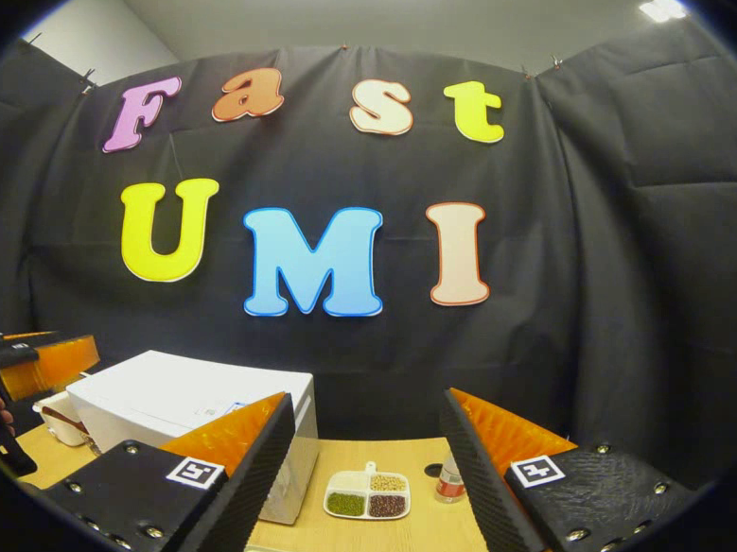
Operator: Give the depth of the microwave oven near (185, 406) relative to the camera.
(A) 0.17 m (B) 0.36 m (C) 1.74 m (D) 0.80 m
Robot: (B) 0.36 m
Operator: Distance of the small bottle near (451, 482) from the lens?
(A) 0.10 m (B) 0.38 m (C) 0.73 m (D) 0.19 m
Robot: (B) 0.38 m
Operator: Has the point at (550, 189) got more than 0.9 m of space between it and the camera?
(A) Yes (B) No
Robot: (B) No
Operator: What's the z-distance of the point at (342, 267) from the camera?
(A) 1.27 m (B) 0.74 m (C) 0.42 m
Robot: (B) 0.74 m
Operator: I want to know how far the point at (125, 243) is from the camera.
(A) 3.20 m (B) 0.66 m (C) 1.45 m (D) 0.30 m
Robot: (B) 0.66 m
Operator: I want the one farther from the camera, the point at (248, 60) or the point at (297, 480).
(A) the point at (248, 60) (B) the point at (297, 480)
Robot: (A) the point at (248, 60)
